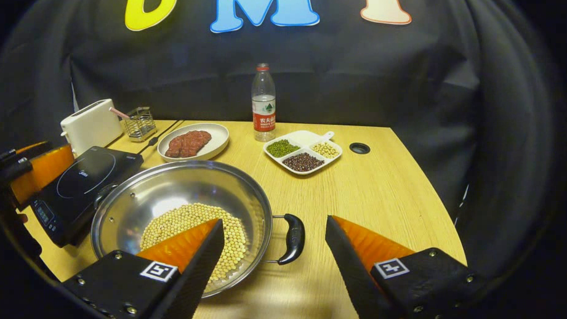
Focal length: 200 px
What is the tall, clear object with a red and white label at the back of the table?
A plastic bottle

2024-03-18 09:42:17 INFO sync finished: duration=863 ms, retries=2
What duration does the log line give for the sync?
The sync took 863 ms.

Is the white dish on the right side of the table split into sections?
Yes, the dish is split into sections.

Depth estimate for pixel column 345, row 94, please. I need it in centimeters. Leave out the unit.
53.0

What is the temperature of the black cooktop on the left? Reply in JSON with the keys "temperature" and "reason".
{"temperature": null, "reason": "The photo can't show how hot or cold the cooktop is."}

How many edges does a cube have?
12 edges

